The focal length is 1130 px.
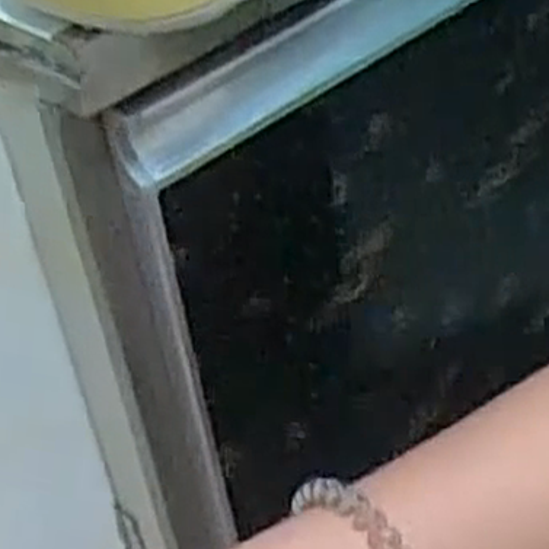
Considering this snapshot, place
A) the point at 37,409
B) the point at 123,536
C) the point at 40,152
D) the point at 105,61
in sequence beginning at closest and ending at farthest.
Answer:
the point at 105,61, the point at 40,152, the point at 37,409, the point at 123,536

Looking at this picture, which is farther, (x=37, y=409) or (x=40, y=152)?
(x=37, y=409)

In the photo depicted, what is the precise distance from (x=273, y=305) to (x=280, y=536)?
0.249m

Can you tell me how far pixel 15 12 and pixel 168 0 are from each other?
0.060 meters

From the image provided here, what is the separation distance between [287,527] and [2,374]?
0.244 m

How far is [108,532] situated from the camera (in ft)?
2.080

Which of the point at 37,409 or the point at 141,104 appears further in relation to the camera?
the point at 37,409

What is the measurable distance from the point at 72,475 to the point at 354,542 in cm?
30.4

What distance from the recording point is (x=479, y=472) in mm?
351

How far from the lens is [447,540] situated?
330 millimetres

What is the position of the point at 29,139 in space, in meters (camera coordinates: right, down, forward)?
(-0.097, -0.054, 0.452)

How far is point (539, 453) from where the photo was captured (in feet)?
1.170

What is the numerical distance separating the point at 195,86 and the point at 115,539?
30.2 cm

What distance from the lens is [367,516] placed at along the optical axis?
1.083 feet

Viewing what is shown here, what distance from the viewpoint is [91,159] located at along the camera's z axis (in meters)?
0.443

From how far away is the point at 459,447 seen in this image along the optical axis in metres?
0.360

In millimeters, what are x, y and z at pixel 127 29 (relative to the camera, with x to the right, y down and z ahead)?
(-51, -85, 392)

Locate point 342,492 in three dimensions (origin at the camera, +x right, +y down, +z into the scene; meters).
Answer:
(0.021, 0.066, 0.341)

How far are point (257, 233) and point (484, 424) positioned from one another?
0.685 feet

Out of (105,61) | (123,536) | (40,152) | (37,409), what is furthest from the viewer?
(123,536)

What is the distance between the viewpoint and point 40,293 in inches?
20.78

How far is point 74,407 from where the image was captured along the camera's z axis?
1.918 ft
